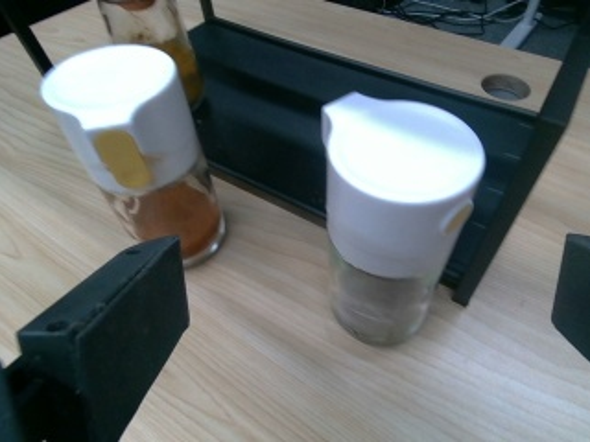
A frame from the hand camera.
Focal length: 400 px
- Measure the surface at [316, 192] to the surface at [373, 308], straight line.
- Around 4.8 inches
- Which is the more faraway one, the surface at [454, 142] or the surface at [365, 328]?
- The surface at [365, 328]
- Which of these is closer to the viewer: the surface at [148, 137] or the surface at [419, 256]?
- The surface at [419, 256]
